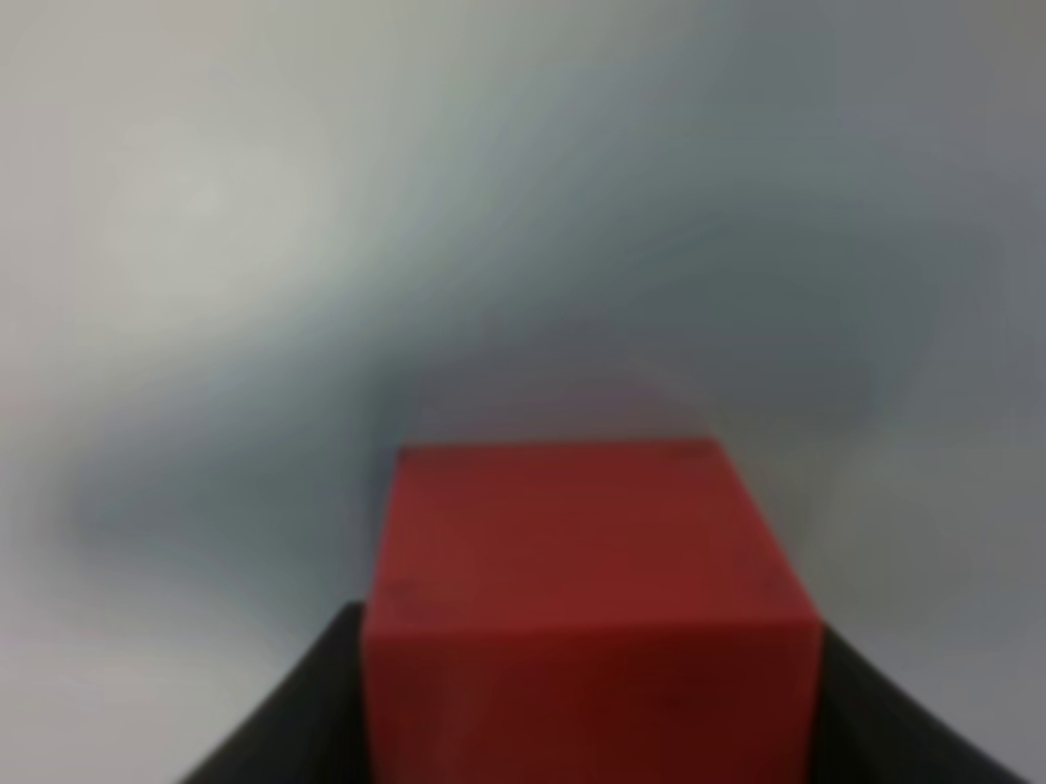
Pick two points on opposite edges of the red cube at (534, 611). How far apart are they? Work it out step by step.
True span: about 4.7 cm
Opposite edges: (366, 611), (814, 611)
Apparent span = 814 - 366 = 448 px
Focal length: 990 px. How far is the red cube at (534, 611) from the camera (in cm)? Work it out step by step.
Distance from the camera = focal length * true span / apparent span = 990 * 4.7 / 448 = 10.4 cm
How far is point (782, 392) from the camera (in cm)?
13.7
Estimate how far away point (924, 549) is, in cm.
14.4
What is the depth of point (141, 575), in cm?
14.0
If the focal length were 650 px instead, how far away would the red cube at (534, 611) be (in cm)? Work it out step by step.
Distance from the camera = focal length * true span / apparent span = 650 * 4.7 / 448 = 6.8 cm
